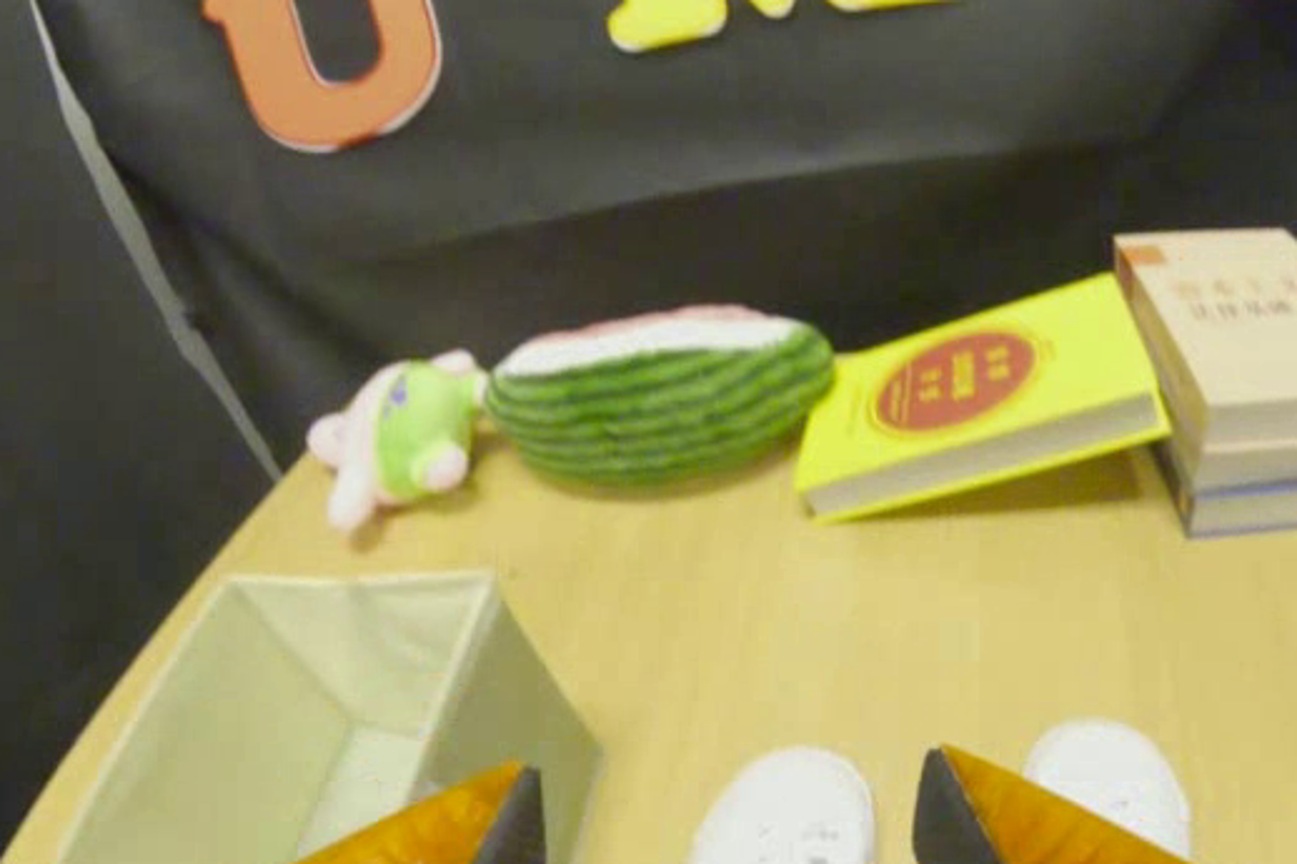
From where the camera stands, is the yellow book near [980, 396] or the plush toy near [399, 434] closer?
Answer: yellow book
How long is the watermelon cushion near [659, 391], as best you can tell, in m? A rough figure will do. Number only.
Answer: 0.30
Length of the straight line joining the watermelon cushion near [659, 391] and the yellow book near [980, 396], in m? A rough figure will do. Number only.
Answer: 0.24
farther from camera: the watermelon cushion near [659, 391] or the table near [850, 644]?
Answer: watermelon cushion
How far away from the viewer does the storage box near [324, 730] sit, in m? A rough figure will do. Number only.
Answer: 0.48
